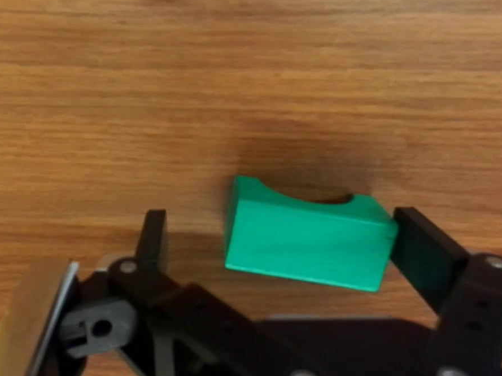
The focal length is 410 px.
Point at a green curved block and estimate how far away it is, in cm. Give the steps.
Location: (313, 242)
Opposite edges: (303, 280), (315, 203)
Apparent span = sqrt((315 - 303)^2 + (280 - 203)^2) = 78 px
Real span: about 2.9 cm
Distance = focal length * real span / apparent span = 410 * 2.9 / 78 = 15.2 cm
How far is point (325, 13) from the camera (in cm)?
15.4
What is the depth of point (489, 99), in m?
0.161
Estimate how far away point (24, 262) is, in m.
0.196
